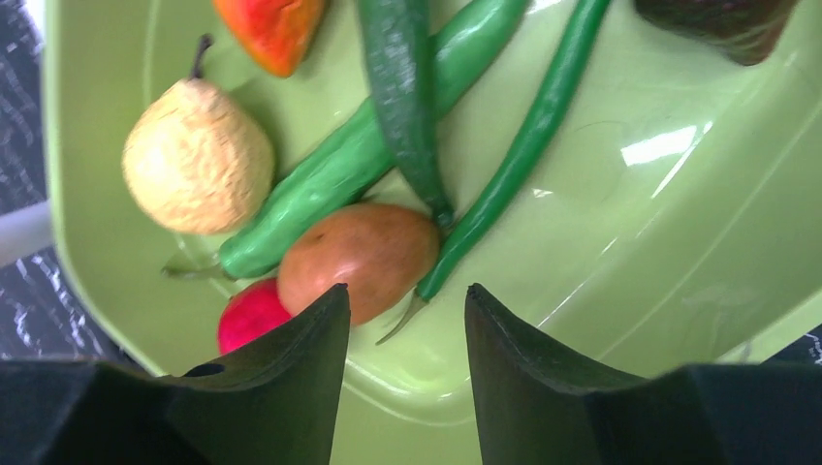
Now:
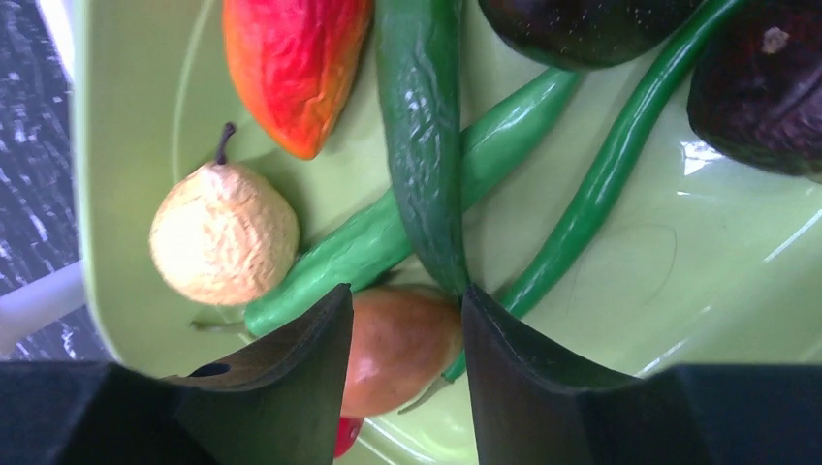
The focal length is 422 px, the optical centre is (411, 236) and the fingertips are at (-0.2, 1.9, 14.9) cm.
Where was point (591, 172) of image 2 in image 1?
[551, 69]
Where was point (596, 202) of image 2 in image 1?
[554, 102]
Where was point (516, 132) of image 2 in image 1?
[482, 33]
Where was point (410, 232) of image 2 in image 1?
[387, 142]
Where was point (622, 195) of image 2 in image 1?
[577, 92]
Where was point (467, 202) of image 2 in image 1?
[440, 112]
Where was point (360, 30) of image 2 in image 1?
out of view
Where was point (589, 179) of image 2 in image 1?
[550, 77]
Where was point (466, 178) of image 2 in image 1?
[438, 84]
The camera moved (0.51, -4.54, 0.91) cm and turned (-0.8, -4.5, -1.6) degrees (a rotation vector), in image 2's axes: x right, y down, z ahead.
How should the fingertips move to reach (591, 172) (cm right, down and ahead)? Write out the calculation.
Same point in image 1: (551, 69)
Lens distortion: small
With the camera's turn undone = (551, 69) rotated by (0.8, 4.5, 1.6) degrees = (595, 62)
Parallax in y = 62 − 172 = -110 px
Pixels from centre = 62 − 236 = -174 px
Depth = (focal length × move down − pixels from centre × move ahead) ÷ parallax = (422 × (-4.54) − (-174) × 0.91) ÷ (-110) = (-1915.88 − (-158.34)) ÷ (-110) = -1757.54 ÷ (-110) = 16.0 cm
Right of the camera = (x − centre x) × depth ÷ focal length = (591 − 411) × 16.0 ÷ 422 = 6.8 cm
Down from the camera = (y − centre y) × depth ÷ focal length = (172 − 236) × 16.0 ÷ 422 = -2.4 cm
From the fingertips = (right, down, depth) − fingertips = (6.8, -2.4, 16.0) − (-0.2, 1.9, 14.9) = (7.0, -4.3, 1.1) cm
If I closed now, would that point be between the fingertips? no
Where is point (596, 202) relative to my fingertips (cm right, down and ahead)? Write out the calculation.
Same point in image 1: (554, 102)
Lens distortion: small
With the camera's turn undone = (554, 102) rotated by (0.8, 4.5, 1.6) degrees = (597, 96)
Parallax in y = 96 − 202 = -106 px
Pixels from centre = 96 − 236 = -140 px
Depth = (focal length × move down − pixels from centre × move ahead) ÷ parallax = (422 × (-4.54) − (-140) × 0.91) ÷ (-106) = (-1915.88 − (-127.4)) ÷ (-106) = -1788.48 ÷ (-106) = 16.9 cm
Right of the camera = (x − centre x) × depth ÷ focal length = (596 − 411) × 16.9 ÷ 422 = 7.4 cm
Down from the camera = (y − centre y) × depth ÷ focal length = (202 − 236) × 16.9 ÷ 422 = -1.4 cm
From the fingertips = (right, down, depth) − fingertips = (7.4, -1.4, 16.9) − (-0.2, 1.9, 14.9) = (7.6, -3.3, 2.0) cm
If I closed now, would that point be between the fingertips? no
